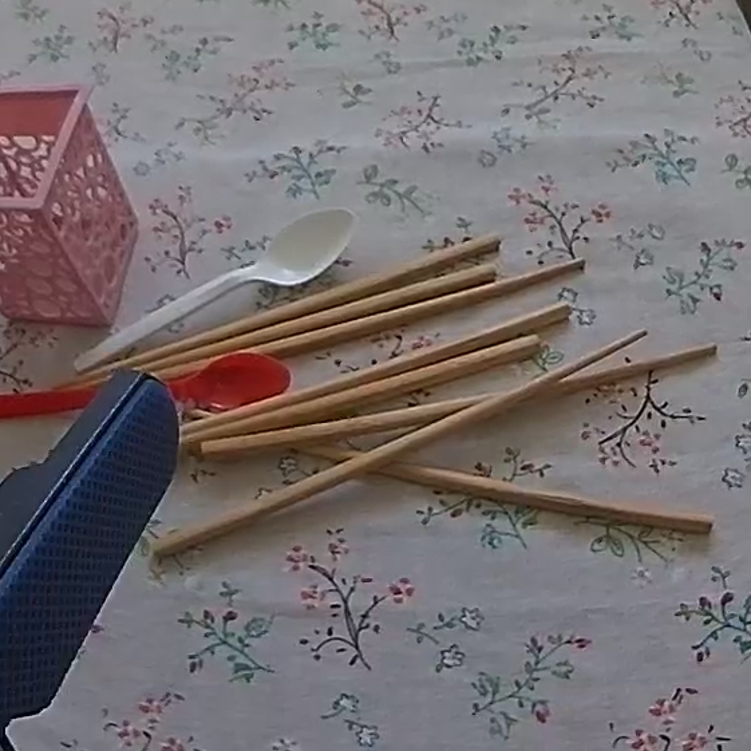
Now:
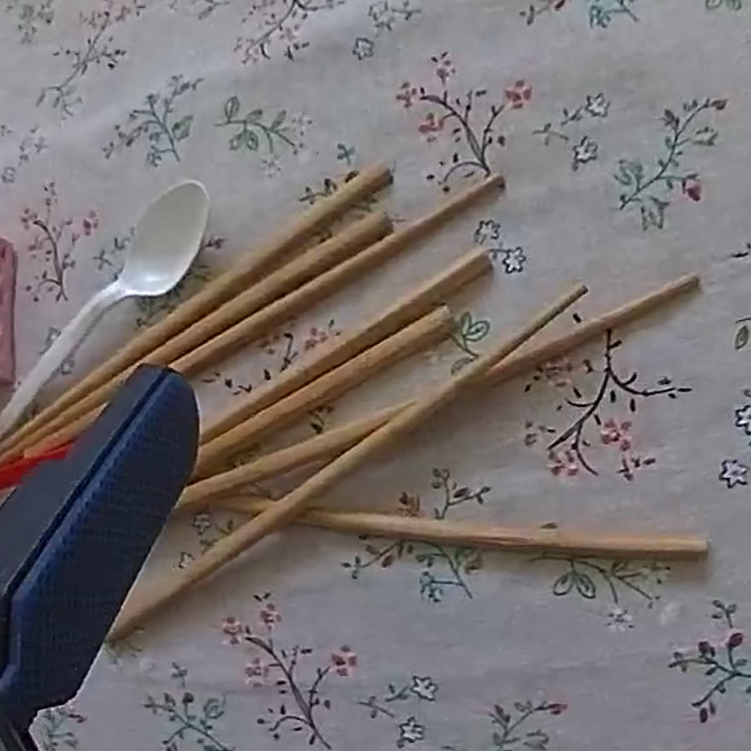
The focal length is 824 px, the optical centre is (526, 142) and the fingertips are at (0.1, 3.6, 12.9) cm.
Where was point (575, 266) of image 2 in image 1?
[630, 327]
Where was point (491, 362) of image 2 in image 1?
[562, 375]
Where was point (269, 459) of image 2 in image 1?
[365, 419]
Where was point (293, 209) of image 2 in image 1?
[415, 252]
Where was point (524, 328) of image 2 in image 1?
[589, 357]
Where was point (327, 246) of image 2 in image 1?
[440, 281]
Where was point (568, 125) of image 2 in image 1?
[634, 239]
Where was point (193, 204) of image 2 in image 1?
[338, 226]
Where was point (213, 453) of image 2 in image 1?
[313, 409]
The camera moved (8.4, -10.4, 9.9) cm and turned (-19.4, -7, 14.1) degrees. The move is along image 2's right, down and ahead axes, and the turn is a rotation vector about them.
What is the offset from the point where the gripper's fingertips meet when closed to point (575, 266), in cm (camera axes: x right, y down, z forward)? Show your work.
Match in image 1: (630, 327)
Lens distortion: small
Without the rotation = (630, 327) rotated by (19.4, 7, -14.1) degrees = (741, 4)
Shift in y = 4 − 266 = -262 px
Pixels from centre = 4 − 142 = -138 px
Depth = (focal length × move down − pixels from centre × move ahead) ÷ shift = (824 × (-10.4) − (-138) × 9.9) ÷ (-262) = (-8569.6 − (-1366.2)) ÷ (-262) = -7203.4 ÷ (-262) = 27.5 cm
Right of the camera = (x − centre x) × depth ÷ focal length = (575 − 526) × 27.5 ÷ 824 = 1.6 cm
Down from the camera = (y − centre y) × depth ÷ focal length = (266 − 142) × 27.5 ÷ 824 = 4.1 cm
From the fingertips = (right, down, depth) − fingertips = (1.6, 4.1, 27.5) − (0.1, 3.6, 12.9) = (1.5, 0.5, 14.6) cm
Between the fingers? no
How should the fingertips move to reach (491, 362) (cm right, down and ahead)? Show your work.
Match in image 1: (562, 375)
Lens distortion: small
Without the rotation = (562, 375) rotated by (19.4, 7, -14.1) degrees = (682, 66)
Shift in y = 66 − 362 = -296 px
Pixels from centre = 66 − 142 = -76 px
Depth = (focal length × move down − pixels from centre × move ahead) ÷ shift = (824 × (-10.4) − (-76) × 9.9) ÷ (-296) = (-8569.6 − (-752.4)) ÷ (-296) = -7817.2 ÷ (-296) = 26.4 cm
Right of the camera ≈ -1.1 cm
Down from the camera ≈ 7.2 cm
From the fingertips = (right, down, depth) − fingertips = (-1.1, 7.2, 26.4) − (0.1, 3.6, 12.9) = (-1.2, 3.6, 13.5) cm
Between the fingers? no
